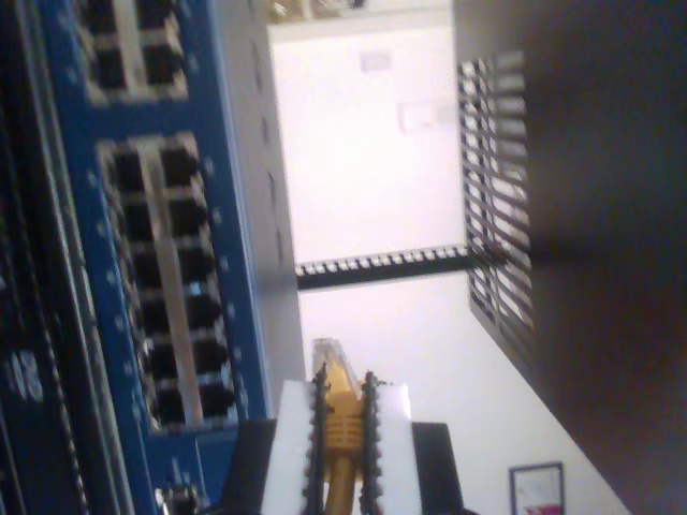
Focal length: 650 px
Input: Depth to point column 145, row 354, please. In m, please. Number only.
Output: 0.19
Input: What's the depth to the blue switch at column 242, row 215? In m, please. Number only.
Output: 0.19
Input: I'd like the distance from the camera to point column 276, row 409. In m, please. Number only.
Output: 0.22
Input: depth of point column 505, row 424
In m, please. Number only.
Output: 3.03
